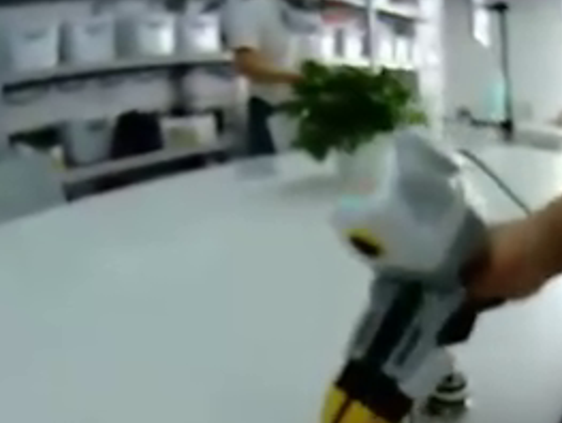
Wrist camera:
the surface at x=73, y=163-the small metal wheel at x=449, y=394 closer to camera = small metal wheel at x=449, y=394
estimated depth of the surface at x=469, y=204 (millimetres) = 247
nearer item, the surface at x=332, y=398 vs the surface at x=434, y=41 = surface at x=332, y=398
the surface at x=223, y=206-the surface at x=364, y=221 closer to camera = surface at x=364, y=221
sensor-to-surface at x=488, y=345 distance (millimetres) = 390
